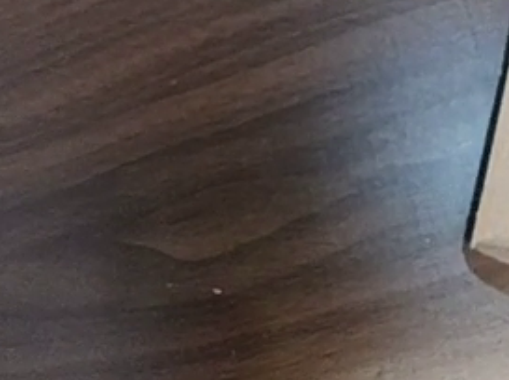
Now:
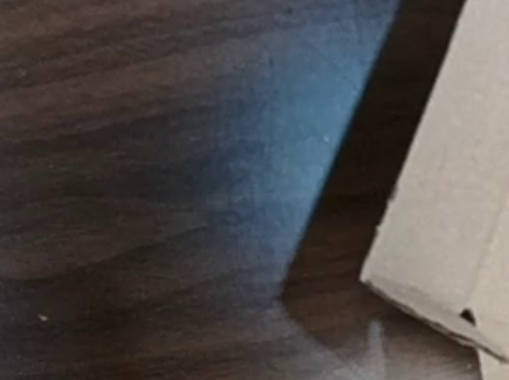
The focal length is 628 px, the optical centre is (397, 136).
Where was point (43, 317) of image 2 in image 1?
[218, 291]
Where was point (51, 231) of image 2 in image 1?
[217, 215]
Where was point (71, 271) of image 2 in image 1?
[239, 246]
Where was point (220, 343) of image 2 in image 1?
[378, 294]
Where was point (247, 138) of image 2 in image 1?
[381, 112]
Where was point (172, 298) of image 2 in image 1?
[332, 259]
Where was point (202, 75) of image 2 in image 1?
[334, 63]
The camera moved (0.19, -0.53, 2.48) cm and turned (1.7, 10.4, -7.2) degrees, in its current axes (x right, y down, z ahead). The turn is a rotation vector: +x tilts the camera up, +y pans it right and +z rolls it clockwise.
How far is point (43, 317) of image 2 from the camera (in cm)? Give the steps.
In image 1: (218, 291)
Lens distortion: too large to triangulate
Depth ≈ 15.2 cm
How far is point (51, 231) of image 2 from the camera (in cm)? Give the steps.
In image 1: (217, 215)
Lens distortion: too large to triangulate
Depth ≈ 15.6 cm
